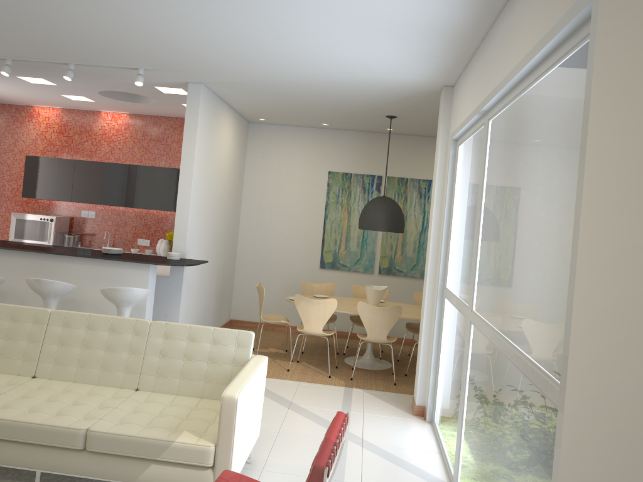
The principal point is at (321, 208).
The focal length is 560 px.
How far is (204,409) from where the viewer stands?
3.76 meters

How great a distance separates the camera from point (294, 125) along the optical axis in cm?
867

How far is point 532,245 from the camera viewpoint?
8.47 ft

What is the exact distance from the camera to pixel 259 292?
695cm

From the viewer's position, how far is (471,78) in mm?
4379

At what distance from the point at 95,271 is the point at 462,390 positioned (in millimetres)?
3788

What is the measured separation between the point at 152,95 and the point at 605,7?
6.36 meters

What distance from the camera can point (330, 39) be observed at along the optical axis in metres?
4.33

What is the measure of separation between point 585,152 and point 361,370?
538 cm

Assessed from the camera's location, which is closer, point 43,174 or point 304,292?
point 304,292

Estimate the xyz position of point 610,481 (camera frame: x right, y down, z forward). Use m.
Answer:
(0.77, 0.73, 1.48)

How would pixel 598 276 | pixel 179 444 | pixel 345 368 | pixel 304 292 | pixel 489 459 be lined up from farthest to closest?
pixel 304 292, pixel 345 368, pixel 179 444, pixel 489 459, pixel 598 276

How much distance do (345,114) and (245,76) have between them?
6.38 ft

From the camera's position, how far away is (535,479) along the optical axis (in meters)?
2.26

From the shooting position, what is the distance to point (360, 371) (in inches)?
265

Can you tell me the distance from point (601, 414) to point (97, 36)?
4.73 meters

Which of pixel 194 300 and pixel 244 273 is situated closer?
pixel 194 300

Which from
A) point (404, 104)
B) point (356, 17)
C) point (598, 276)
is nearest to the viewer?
point (598, 276)

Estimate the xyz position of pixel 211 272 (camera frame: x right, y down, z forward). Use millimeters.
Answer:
(-1450, 846, 7358)

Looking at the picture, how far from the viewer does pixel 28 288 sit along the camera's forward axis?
571cm

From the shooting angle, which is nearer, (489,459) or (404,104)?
(489,459)

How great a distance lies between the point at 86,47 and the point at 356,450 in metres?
4.30

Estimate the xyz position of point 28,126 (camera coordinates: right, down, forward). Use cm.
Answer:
(-476, -133, 903)
